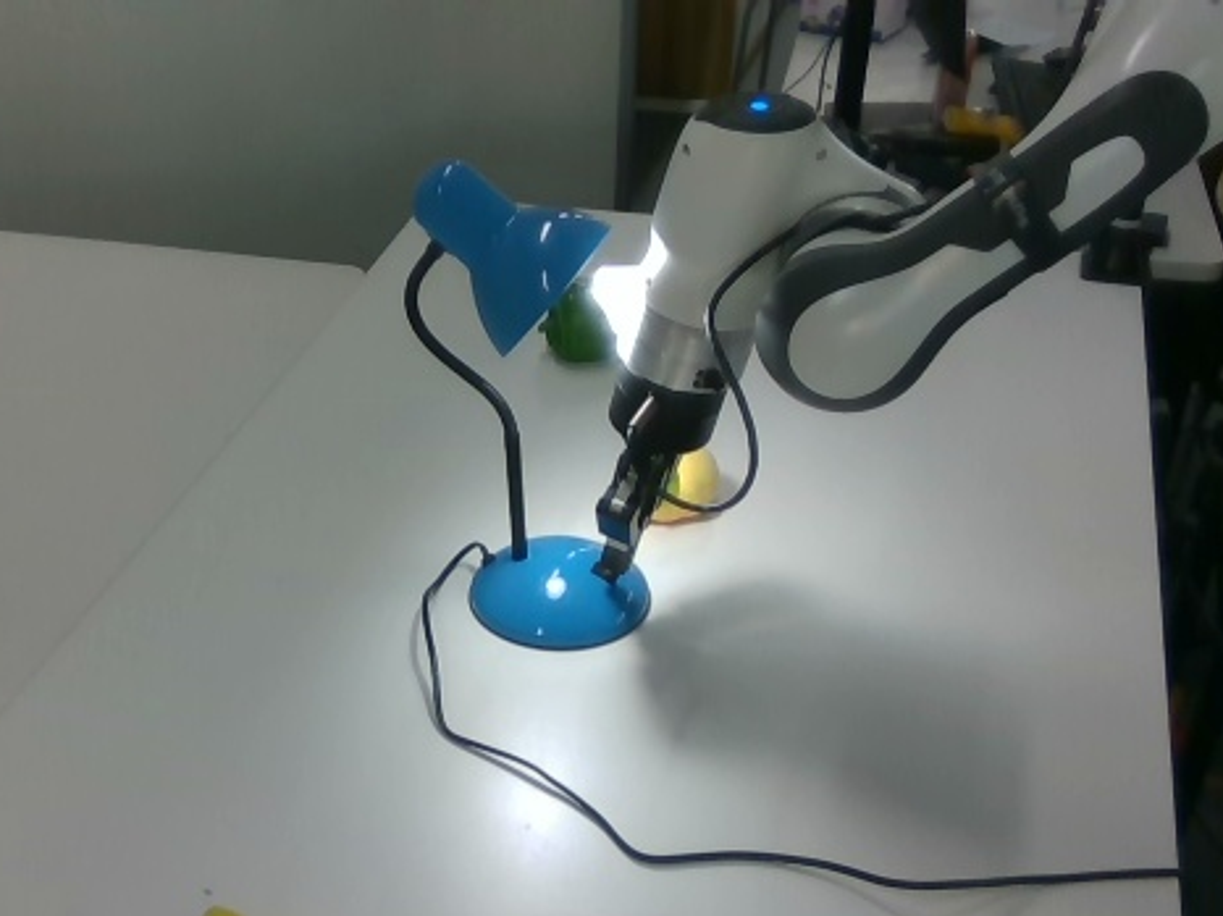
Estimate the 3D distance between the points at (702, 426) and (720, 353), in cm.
6.4
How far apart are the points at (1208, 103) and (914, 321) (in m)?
0.178
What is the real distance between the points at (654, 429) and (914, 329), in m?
0.217
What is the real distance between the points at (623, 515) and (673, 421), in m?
0.073
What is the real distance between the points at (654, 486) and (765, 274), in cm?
17.8
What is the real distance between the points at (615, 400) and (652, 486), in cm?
7.0
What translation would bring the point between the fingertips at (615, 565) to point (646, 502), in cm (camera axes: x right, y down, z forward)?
1.6, -4.3, -5.5
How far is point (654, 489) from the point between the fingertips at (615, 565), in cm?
9.2
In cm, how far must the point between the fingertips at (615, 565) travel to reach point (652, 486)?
9.3
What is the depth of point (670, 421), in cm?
106.6
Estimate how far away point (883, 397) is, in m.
0.928
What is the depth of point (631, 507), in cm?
109.4
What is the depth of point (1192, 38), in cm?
82.2
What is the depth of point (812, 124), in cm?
94.9
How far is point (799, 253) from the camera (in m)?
0.938
